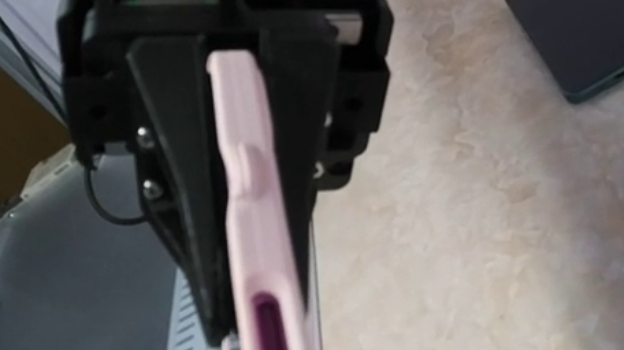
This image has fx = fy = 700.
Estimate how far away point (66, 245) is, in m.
0.708
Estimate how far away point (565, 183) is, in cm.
37.6
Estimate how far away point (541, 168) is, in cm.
39.5
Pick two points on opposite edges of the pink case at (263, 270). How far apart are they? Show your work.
Physical size ≈ 1.2 cm
Edges: (231, 276), (293, 265)
Apparent size = √((293 − 231)² + (276 − 265)²) = 63 px
